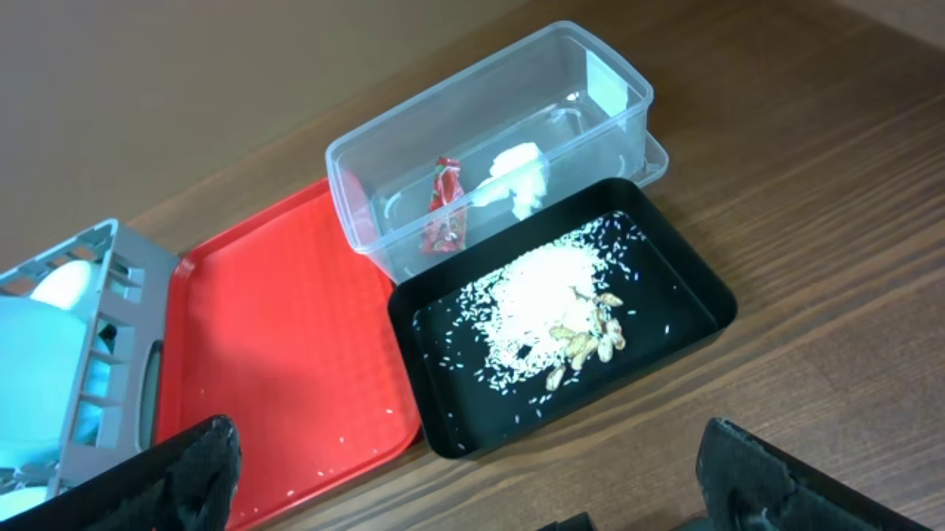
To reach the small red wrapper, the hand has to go left.
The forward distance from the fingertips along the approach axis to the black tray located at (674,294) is 0.303 metres.
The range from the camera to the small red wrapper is 0.454 metres.
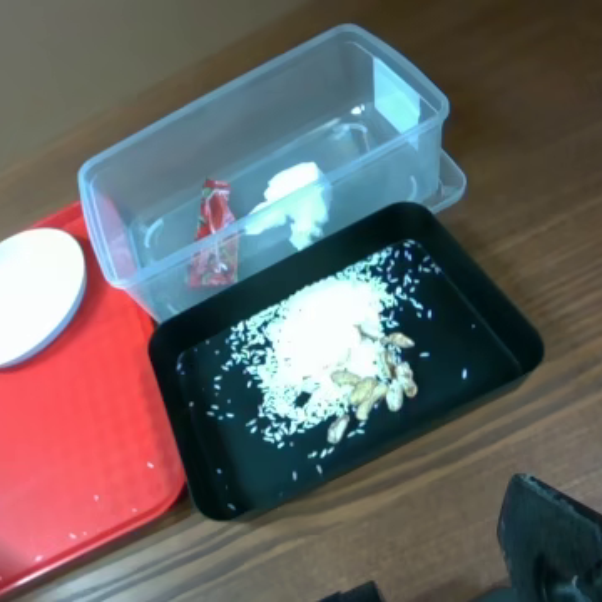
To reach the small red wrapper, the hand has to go left.
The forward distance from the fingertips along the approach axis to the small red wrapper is 0.360 metres.
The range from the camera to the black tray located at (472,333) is 0.422 metres.
